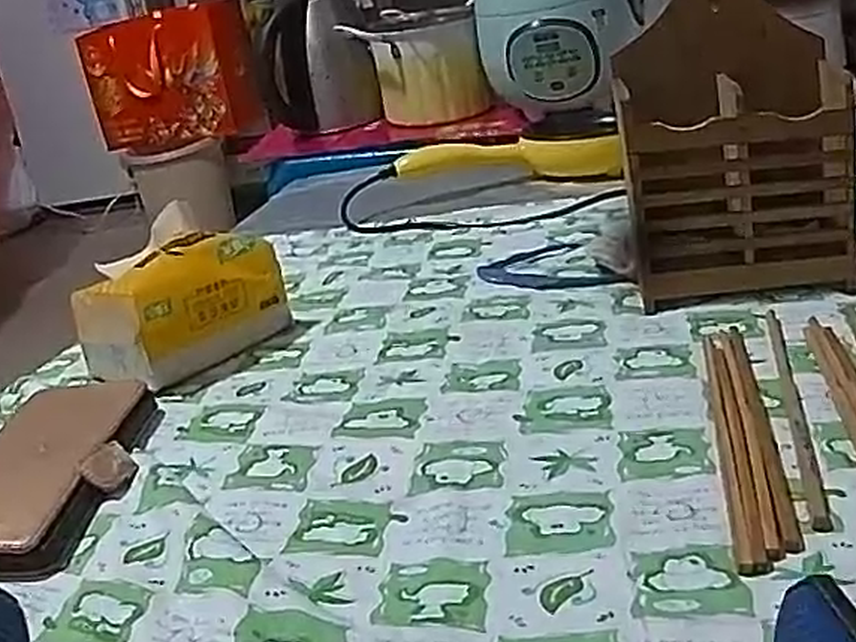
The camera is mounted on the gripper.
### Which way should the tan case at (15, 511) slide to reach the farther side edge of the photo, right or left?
right

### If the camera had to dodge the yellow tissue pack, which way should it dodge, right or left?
right

